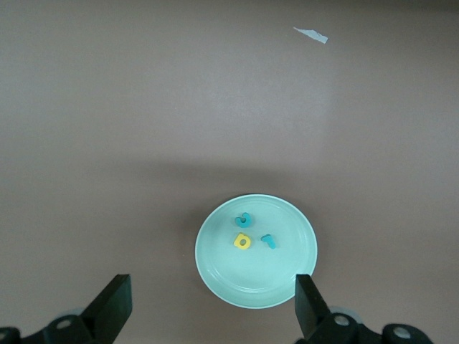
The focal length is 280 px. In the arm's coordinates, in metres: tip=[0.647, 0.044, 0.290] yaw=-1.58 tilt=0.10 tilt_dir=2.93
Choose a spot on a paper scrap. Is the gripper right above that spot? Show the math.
Paper scrap: at (313, 34)
Going straight down, the gripper lands at: (229, 179)
Gap right in the picture ≈ 0.133 m
Gap up in the picture ≈ 0.224 m
Picture right, in the arm's axes = (cos(yaw), sin(yaw)) = (cos(-1.58), sin(-1.58)) = (-0.009, -1.000)
Picture up, in the arm's axes = (-sin(yaw), cos(yaw)) = (1.000, -0.009)
Move = gap right × picture right + gap up × picture up = 0.133 × (-0.009, -1.000) + 0.224 × (1.000, -0.009) = (0.223, -0.135) m
New position = tip + move = (0.647, 0.044) + (0.223, -0.135) = (0.870, -0.091) m
Distance to move = √(0.223² + (-0.135)²) = 0.261 m
Lined up (within 0.02 m)? 0.261 ≥ 0.02, so no
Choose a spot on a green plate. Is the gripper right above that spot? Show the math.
Green plate: at (252, 277)
Going straight down, the gripper lands at: (229, 179)
Gap right in the picture ≈ 0.038 m
Gap up in the picture ≈ -0.170 m
Picture right, in the arm's axes = (cos(yaw), sin(yaw)) = (cos(-1.58), sin(-1.58)) = (-0.009, -1.000)
Picture up, in the arm's axes = (-sin(yaw), cos(yaw)) = (1.000, -0.009)
Move = gap right × picture right + gap up × picture up = 0.038 × (-0.009, -1.000) + (-0.170) × (1.000, -0.009) = (-0.170, -0.036) m
New position = tip + move = (0.647, 0.044) + (-0.170, -0.036) = (0.477, 0.008) m
Distance to move = √((-0.170)² + (-0.036)²) = 0.174 m
Lined up (within 0.02 m)? 0.174 ≥ 0.02, so no
